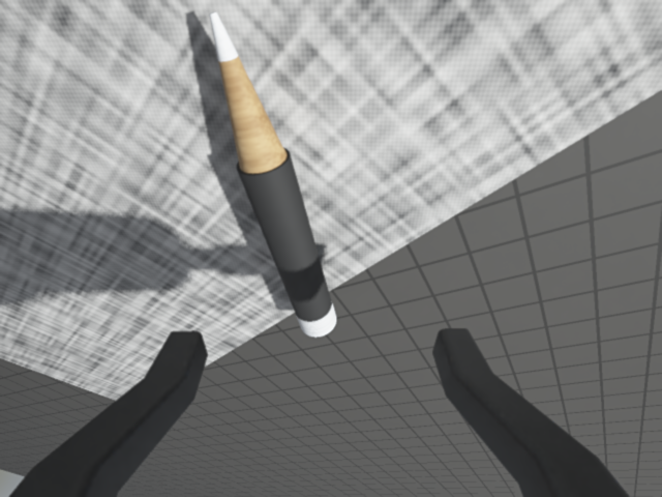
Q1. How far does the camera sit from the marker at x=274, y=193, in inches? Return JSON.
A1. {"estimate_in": 4.6}

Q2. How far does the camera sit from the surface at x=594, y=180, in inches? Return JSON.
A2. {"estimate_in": 4.8}

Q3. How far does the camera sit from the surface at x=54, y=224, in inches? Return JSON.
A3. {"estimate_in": 6.4}

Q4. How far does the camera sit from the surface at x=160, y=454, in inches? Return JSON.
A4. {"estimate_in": 16.3}

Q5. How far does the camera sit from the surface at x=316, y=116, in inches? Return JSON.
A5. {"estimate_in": 4.5}

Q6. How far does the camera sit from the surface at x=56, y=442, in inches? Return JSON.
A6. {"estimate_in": 16.7}

